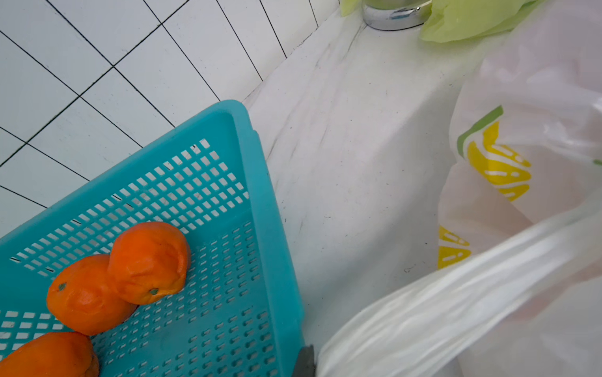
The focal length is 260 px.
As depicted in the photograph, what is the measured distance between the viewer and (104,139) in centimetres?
37.6

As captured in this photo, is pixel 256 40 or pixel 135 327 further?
pixel 256 40

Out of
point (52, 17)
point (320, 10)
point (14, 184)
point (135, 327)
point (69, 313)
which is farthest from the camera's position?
point (320, 10)

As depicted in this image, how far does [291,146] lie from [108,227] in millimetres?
218

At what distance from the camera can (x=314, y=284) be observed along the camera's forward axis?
226 mm

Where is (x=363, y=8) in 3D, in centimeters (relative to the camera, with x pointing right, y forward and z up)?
(9.2, 40.1, 24.3)

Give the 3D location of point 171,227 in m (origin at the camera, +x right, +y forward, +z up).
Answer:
(-0.139, 0.290, -0.041)

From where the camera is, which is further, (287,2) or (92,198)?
(287,2)

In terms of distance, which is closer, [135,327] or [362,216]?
[362,216]

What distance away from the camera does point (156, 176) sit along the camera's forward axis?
27.1 cm

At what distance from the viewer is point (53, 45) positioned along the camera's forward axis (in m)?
0.31

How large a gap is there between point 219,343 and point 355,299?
0.13m

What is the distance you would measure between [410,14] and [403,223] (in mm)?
282

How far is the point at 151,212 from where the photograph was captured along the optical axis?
29.1 centimetres

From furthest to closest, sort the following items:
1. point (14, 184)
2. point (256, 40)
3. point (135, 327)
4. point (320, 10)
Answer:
point (320, 10) → point (256, 40) → point (14, 184) → point (135, 327)

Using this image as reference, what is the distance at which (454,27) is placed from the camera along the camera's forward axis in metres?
0.29

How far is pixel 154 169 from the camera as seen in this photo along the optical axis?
0.27m

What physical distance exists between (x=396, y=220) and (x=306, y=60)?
0.933 ft

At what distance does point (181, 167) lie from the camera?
0.27 m

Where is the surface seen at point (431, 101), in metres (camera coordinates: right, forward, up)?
(0.141, 0.287, 0.087)

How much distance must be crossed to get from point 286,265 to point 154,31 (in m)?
0.37

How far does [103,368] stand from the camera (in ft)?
0.86

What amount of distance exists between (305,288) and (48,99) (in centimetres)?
36.0
